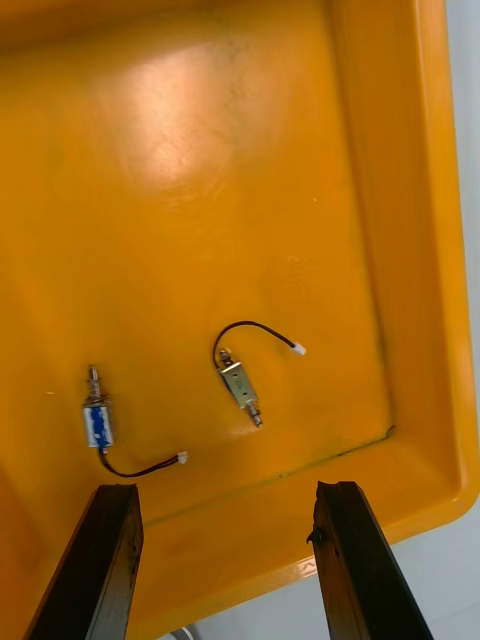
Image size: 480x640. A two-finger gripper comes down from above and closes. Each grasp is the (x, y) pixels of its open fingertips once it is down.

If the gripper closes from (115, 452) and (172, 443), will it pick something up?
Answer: No

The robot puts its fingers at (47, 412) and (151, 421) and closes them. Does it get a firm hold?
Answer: Yes

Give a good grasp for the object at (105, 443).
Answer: [[69, 423], [129, 412]]

